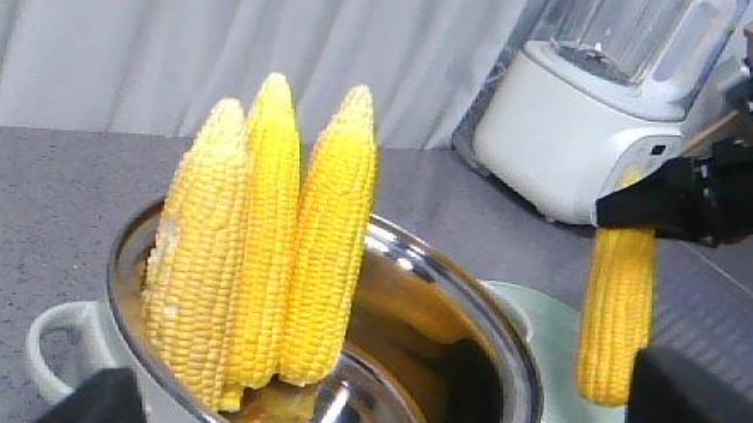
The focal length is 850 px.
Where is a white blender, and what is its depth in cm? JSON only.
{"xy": [591, 103], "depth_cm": 97.3}
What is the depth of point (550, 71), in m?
1.00
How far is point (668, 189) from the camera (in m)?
0.58
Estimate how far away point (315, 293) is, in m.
0.49
